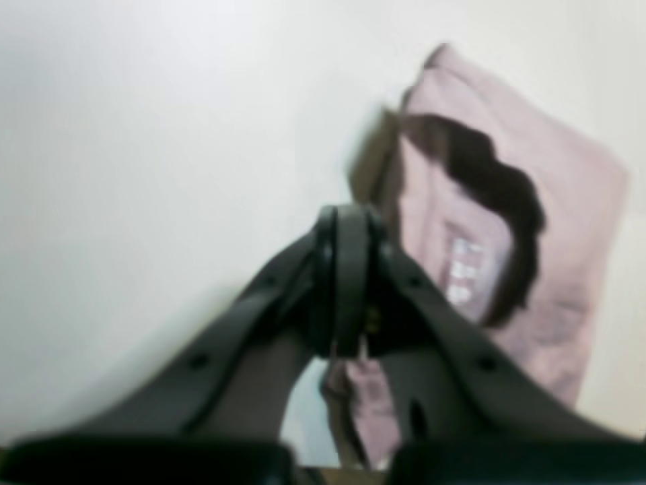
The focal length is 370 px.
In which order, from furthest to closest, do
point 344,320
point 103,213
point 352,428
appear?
point 352,428
point 103,213
point 344,320

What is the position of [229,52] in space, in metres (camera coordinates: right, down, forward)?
(-0.038, -0.079, 0.155)

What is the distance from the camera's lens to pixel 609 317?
339mm

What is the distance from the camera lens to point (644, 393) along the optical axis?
1.323 ft

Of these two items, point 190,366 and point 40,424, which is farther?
point 40,424

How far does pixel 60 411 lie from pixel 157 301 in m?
0.055

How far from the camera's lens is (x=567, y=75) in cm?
25.3

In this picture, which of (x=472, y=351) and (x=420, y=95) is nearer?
(x=472, y=351)

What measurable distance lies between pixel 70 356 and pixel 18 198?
0.062 metres

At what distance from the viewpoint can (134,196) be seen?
0.486 feet

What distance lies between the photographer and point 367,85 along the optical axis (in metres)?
0.185

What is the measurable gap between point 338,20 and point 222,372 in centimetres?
17.0

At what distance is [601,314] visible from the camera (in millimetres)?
329

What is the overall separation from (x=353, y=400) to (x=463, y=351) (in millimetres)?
145

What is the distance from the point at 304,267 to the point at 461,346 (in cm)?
4.4

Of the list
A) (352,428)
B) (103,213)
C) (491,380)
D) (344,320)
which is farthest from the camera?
(352,428)

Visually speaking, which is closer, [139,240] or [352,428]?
[139,240]

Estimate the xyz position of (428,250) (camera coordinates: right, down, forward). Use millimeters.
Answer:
(52, 4, 175)

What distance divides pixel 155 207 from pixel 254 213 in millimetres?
41

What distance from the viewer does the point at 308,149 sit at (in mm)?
177

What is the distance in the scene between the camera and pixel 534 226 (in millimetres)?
182

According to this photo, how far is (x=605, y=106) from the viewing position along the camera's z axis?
0.918 ft

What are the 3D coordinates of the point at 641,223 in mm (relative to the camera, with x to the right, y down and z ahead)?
(313, -18, 338)
